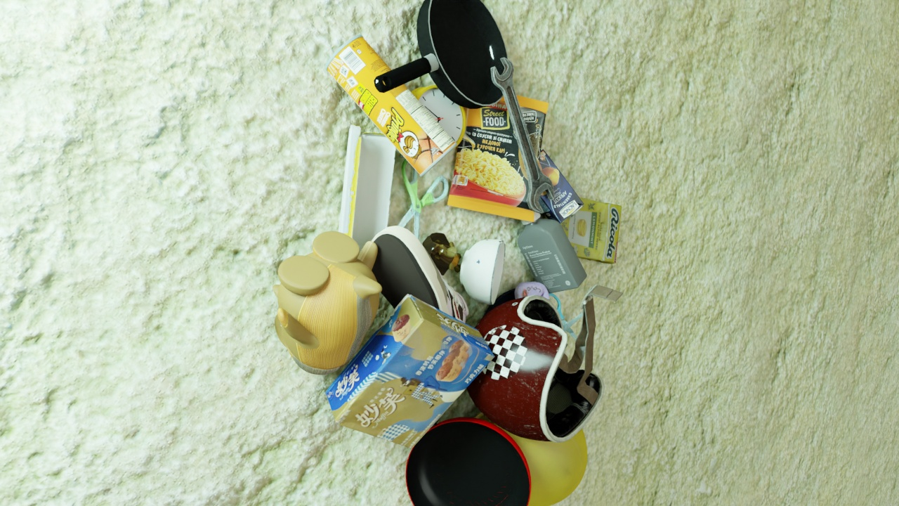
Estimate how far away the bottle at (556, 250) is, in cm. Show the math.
Edges: (532, 222), (567, 289)
True span across the line of sight: about 14.0 cm
Span in pixels = sqrt((567 - 532)^2 + (289 - 222)^2) = 76 px
Focal length: about 640 px
Distance from the camera = focal length * true span / span in pixels = 640 * 14.0 / 76 = 117.9 cm
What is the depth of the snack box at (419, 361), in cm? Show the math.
Edges: (454, 318), (359, 431)
True span across the line of sight: about 22.0 cm
Span in pixels = sqrt((454 - 359)^2 + (431 - 318)^2) = 148 px
Distance from the camera = focal length * true span / span in pixels = 640 * 22.0 / 148 = 95.1 cm
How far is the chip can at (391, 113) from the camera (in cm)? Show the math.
Edges: (340, 47), (441, 159)
True span across the line of sight: about 22.7 cm
Span in pixels = sqrt((441 - 340)^2 + (159 - 47)^2) = 151 px
Distance from the camera = focal length * true span / span in pixels = 640 * 22.7 / 151 = 96.2 cm
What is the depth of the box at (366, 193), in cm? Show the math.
Edges: (372, 133), (359, 247)
True span across the line of sight: about 17.4 cm
Span in pixels = sqrt((372 - 359)^2 + (247 - 133)^2) = 115 px
Distance from the camera = focal length * true span / span in pixels = 640 * 17.4 / 115 = 96.8 cm
